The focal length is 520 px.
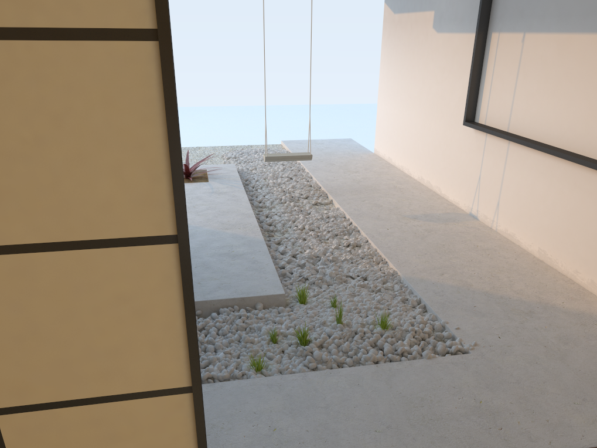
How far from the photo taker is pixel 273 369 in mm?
2457

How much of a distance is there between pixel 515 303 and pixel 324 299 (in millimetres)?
1144

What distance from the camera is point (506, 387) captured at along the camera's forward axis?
2.31m

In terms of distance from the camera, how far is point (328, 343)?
262 cm

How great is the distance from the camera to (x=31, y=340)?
73cm

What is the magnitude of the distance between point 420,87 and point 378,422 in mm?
4242

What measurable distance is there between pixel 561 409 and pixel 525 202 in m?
2.02

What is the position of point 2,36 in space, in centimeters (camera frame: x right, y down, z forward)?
(-34, -21, 61)

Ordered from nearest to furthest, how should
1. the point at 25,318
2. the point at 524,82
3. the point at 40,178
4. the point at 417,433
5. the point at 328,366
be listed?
the point at 40,178, the point at 25,318, the point at 417,433, the point at 328,366, the point at 524,82

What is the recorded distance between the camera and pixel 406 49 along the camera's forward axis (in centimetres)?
586

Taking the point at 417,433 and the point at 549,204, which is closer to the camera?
the point at 417,433

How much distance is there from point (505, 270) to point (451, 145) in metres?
1.77

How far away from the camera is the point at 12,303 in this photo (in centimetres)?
71

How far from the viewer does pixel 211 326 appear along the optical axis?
278 cm

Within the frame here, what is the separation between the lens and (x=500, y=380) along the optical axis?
2.35m

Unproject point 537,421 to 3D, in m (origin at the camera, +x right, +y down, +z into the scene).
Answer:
(1.00, 0.82, 2.09)

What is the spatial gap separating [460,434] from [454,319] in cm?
95

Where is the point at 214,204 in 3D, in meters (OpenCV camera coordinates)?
(-0.75, -0.17, 4.66)

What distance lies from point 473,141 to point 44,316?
4337mm

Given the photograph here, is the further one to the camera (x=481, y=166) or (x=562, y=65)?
(x=481, y=166)

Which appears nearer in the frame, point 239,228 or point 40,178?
point 40,178

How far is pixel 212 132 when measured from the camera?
486 inches

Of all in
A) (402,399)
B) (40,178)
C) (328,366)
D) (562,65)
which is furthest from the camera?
(562,65)
